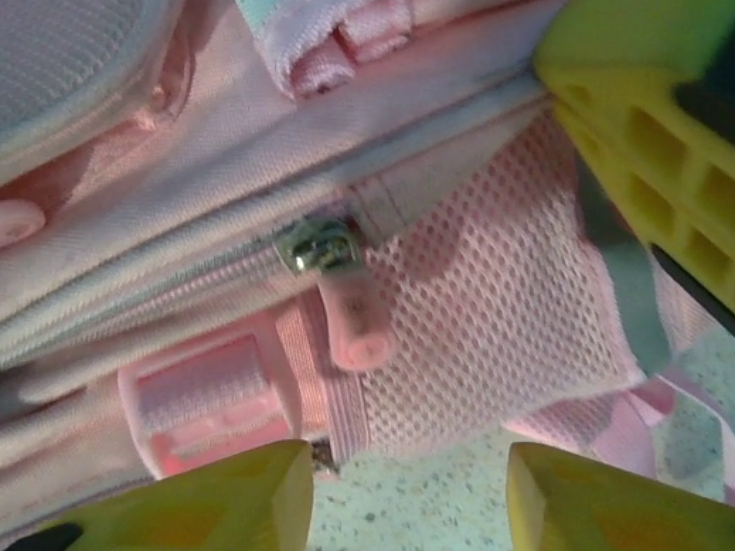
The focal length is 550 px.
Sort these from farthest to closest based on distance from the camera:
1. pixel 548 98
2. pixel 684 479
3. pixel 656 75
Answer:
pixel 684 479 > pixel 548 98 > pixel 656 75

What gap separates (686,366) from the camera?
24.7 centimetres

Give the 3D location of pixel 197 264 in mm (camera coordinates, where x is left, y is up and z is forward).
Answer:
(34, 2, 112)

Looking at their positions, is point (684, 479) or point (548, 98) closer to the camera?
point (548, 98)

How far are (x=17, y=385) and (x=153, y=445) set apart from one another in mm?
36

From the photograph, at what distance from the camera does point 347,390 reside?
124 millimetres

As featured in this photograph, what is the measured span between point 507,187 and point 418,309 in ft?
0.109

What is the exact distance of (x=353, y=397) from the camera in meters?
0.125

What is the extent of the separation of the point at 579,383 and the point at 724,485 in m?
0.164

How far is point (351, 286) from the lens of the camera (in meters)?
0.109

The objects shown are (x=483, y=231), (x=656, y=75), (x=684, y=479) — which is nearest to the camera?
(x=656, y=75)

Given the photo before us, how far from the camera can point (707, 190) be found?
6.8 cm

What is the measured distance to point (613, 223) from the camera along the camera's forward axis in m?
0.125

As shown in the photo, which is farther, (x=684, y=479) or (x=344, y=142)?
(x=684, y=479)

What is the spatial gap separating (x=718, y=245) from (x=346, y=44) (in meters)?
0.072

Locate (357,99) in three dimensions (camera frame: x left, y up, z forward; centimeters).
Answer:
(0.2, 3.4, 10.6)

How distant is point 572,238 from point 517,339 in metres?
0.027

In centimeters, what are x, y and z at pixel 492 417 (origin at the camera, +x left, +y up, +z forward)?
(-3.1, -3.5, 13.3)

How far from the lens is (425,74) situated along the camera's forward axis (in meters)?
0.104

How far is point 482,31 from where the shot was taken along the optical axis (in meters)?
0.103

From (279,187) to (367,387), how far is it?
49 mm

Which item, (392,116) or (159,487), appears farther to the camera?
(392,116)

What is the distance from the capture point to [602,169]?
9.3 cm
